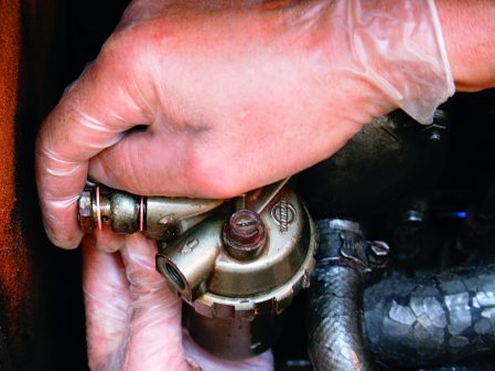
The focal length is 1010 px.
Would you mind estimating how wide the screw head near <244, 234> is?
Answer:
20 mm
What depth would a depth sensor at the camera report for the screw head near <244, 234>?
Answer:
441 mm
